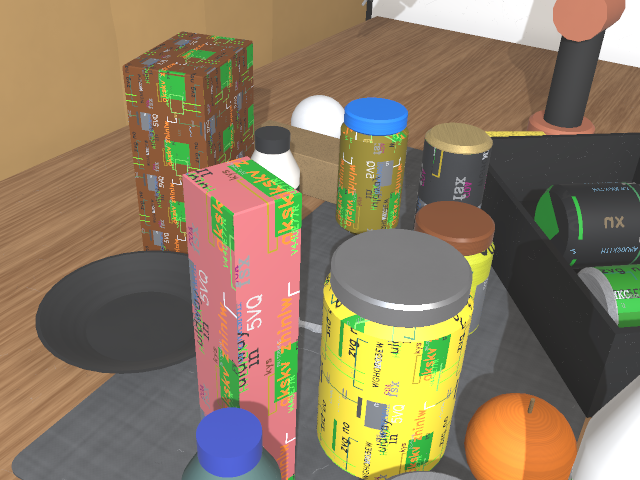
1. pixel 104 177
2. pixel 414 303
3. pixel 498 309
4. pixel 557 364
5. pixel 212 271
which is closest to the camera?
pixel 212 271

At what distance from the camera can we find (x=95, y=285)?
566 mm

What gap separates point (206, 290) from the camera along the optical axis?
1.114 ft

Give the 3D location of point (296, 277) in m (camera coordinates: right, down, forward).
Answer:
(-0.011, 0.018, 0.333)

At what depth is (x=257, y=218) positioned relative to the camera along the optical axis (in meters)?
0.30

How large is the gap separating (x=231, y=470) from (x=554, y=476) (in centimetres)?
19.0

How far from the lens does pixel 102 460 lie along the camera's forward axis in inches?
17.16

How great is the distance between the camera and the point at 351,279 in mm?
374

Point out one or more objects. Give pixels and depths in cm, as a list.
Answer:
- box (246, 295): 31.7 cm

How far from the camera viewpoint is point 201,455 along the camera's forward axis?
1.027 ft

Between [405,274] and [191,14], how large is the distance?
2.307 feet

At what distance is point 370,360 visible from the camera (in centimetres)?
37.4

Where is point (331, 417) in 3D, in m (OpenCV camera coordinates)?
(0.007, 0.106, 0.418)

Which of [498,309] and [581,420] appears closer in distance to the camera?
[581,420]

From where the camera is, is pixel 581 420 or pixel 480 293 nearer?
pixel 581 420

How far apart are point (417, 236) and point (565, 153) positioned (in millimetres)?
366

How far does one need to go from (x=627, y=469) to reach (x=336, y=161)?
480 millimetres

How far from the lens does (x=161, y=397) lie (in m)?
0.48
